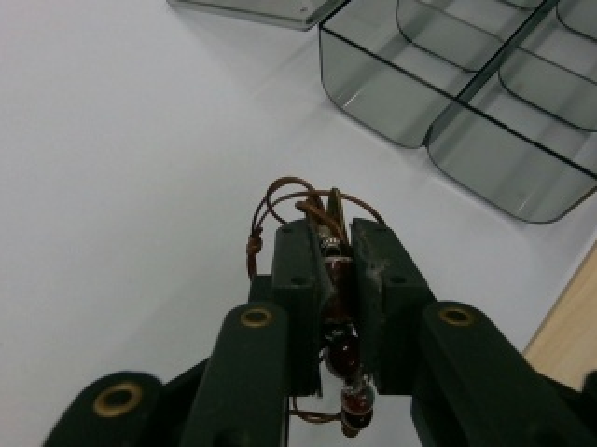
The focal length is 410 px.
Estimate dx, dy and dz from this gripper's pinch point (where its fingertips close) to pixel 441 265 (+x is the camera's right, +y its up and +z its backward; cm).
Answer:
(5.0, -1.0, -5.6)

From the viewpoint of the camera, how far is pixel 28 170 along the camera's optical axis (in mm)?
211

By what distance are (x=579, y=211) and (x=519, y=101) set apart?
62 mm

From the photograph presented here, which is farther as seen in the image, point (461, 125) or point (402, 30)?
point (402, 30)

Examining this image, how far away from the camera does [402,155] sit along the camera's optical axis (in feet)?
0.639

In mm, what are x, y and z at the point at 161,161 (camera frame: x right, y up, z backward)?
(-70, 32, -206)

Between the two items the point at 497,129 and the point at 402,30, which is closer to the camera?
the point at 497,129

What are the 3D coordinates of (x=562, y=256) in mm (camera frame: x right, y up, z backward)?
(110, -14, -167)

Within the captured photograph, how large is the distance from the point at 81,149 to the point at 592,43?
0.275m

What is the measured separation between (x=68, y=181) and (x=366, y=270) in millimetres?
179

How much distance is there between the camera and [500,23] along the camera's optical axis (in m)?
0.224

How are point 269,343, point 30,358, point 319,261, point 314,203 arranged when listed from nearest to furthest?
point 269,343
point 319,261
point 314,203
point 30,358

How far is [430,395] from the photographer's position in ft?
0.233

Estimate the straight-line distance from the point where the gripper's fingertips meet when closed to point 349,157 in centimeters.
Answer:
9.3

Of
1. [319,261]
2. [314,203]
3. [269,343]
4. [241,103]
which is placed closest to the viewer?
[269,343]

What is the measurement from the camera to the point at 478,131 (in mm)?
151

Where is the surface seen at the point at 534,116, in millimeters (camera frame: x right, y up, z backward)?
(115, 52, -195)

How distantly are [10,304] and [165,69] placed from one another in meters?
0.146

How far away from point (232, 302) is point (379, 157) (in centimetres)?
9.7

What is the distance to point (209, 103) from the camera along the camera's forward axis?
0.219 m

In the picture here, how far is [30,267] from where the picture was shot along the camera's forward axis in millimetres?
187

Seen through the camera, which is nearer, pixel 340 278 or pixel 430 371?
pixel 430 371

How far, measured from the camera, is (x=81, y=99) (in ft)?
0.752

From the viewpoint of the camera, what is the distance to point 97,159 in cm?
21.0

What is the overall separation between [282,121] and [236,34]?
0.074 meters

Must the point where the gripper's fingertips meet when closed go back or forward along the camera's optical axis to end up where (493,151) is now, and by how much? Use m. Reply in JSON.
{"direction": "forward", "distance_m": 0.040}

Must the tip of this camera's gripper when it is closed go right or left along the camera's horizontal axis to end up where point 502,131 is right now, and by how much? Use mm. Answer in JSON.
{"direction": "right", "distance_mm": 63}
